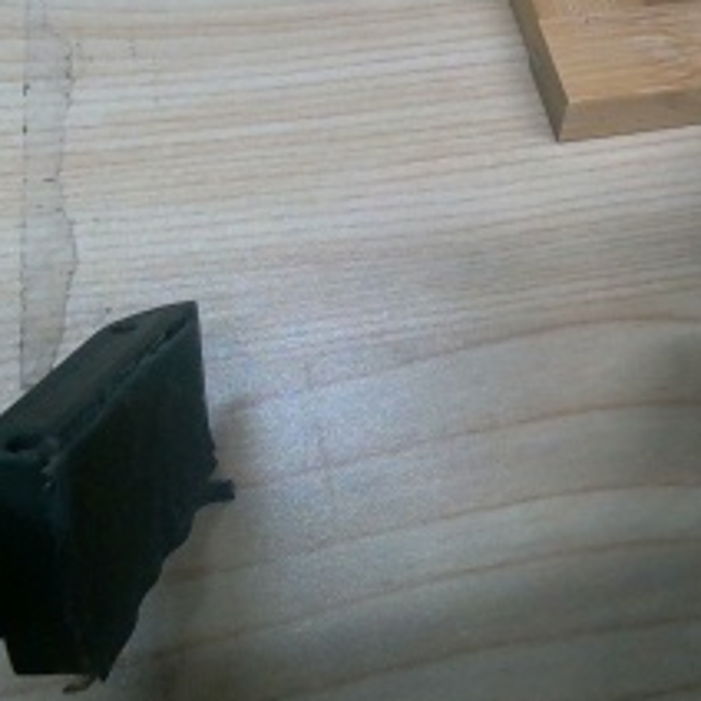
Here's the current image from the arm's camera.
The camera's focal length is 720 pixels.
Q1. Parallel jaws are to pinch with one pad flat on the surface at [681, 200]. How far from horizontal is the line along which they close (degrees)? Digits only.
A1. 90

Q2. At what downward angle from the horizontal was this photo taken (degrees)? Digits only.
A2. 64

